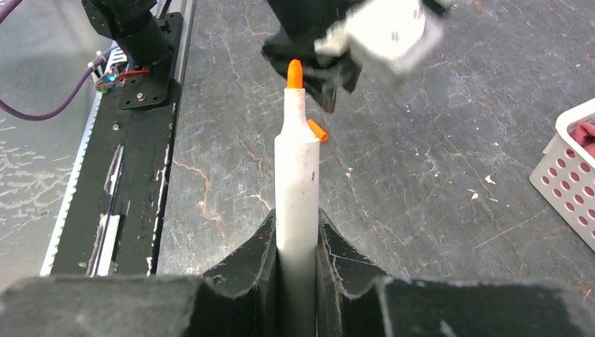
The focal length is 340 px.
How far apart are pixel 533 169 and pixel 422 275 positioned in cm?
16.3

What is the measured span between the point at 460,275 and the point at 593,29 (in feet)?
1.216

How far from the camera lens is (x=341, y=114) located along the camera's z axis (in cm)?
41.4

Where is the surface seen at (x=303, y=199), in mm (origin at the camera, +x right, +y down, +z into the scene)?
(2, 9, 95)

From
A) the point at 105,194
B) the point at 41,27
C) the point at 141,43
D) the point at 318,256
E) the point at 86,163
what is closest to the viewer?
the point at 318,256

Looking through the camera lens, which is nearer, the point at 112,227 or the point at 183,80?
the point at 112,227

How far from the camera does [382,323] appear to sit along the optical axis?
0.034 m

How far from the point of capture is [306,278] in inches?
3.93

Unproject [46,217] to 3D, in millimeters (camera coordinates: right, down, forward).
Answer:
(-295, 58, 400)

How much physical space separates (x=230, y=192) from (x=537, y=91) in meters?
0.369

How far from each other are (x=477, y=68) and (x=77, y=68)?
1.904 feet

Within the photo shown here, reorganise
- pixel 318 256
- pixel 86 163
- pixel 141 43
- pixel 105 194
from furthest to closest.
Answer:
pixel 141 43
pixel 86 163
pixel 105 194
pixel 318 256

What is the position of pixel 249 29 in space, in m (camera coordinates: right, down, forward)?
(-0.073, -0.212, 0.525)

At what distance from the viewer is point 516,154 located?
13.85 inches

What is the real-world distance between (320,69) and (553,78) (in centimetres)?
31.2

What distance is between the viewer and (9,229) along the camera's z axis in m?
0.400

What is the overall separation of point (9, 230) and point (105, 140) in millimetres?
148

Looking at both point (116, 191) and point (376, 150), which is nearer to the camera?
point (376, 150)

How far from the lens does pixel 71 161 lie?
1.442 ft

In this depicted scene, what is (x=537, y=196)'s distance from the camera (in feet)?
1.067

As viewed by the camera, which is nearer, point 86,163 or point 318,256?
point 318,256

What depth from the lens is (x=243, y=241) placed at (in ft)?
1.146

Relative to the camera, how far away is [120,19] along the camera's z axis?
414 mm
